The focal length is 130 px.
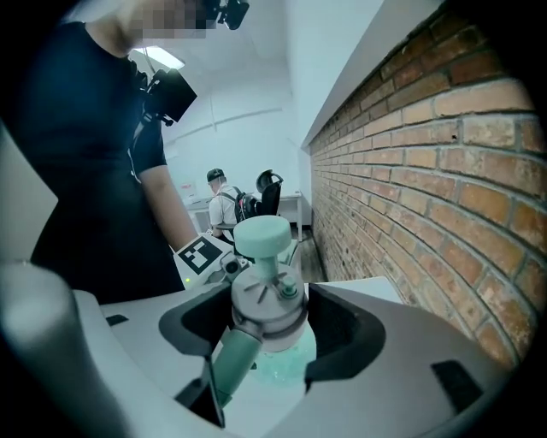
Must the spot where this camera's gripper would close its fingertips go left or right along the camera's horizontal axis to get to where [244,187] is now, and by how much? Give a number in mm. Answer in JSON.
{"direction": "left", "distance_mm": 450}

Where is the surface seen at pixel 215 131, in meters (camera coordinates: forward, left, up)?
(1.997, 0.990, 1.679)

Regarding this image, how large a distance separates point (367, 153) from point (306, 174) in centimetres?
165.9

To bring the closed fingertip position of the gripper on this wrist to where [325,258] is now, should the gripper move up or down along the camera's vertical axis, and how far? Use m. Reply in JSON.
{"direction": "down", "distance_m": 0.340}

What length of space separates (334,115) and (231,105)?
6.805ft

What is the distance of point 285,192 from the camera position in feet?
6.400

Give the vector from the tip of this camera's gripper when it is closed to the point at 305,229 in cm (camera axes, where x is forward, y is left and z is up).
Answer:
(220.7, -67.1, -8.8)

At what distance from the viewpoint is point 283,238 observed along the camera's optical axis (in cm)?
8.3

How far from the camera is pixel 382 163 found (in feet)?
1.156

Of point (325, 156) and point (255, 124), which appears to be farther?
point (255, 124)

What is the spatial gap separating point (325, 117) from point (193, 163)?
2574 millimetres

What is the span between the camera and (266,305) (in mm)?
73

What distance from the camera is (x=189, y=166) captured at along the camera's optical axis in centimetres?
233.0

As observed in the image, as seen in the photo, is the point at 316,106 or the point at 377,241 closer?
the point at 377,241

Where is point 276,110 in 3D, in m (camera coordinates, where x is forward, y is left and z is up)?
(1.743, -0.117, 1.841)

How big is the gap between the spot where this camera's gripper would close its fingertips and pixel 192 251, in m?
0.127

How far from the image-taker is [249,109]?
178.5cm

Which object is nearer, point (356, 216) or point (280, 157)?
point (356, 216)

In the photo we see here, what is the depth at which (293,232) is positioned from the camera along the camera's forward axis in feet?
7.549

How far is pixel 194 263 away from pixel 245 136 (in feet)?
7.912

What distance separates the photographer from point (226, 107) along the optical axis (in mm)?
1797

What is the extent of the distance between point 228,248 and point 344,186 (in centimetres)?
80.8

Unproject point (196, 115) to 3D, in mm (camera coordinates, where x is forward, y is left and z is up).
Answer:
(1894, 1436, 2101)

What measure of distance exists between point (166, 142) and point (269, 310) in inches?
144.35

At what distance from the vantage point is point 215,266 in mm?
164

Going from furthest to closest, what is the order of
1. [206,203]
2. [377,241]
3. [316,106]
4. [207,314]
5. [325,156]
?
[206,203]
[325,156]
[316,106]
[377,241]
[207,314]

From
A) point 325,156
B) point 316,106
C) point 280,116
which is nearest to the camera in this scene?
point 316,106
